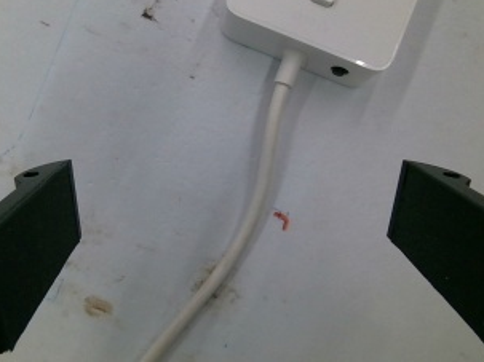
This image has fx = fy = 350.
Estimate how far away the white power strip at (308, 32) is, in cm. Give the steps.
Actual size ≈ 8.7 cm
Endpoints: (224, 32), (403, 32)
Apparent size = 403 - 224 = 179 px
Distance = focal length × actual size / apparent size = 350 × 8.7 / 179 = 17.0 cm
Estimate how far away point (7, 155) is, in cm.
19.1
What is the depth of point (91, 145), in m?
0.19
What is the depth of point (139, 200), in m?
0.19
